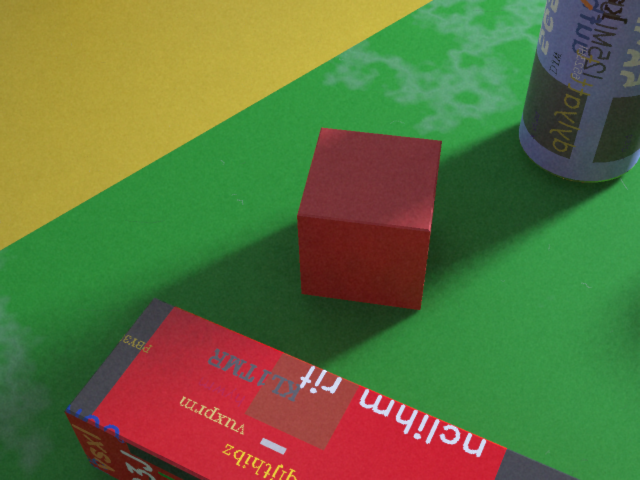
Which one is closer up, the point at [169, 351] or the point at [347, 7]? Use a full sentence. In the comparison between the point at [169, 351] and the point at [347, 7], the closer to the camera is the point at [169, 351].
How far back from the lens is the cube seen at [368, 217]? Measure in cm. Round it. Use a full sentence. The range from the camera to the cube seen at [368, 217] is 29 cm.
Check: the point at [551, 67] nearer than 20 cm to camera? No
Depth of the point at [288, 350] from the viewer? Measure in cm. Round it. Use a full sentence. Judging by eye, the point at [288, 350] is 31 cm from the camera.
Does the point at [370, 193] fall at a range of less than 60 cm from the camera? Yes
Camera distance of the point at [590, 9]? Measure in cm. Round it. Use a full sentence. The distance between the lens and the point at [590, 9] is 30 cm.
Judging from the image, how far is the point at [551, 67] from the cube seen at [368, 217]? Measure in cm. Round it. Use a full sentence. The point at [551, 67] and the cube seen at [368, 217] are 10 cm apart.
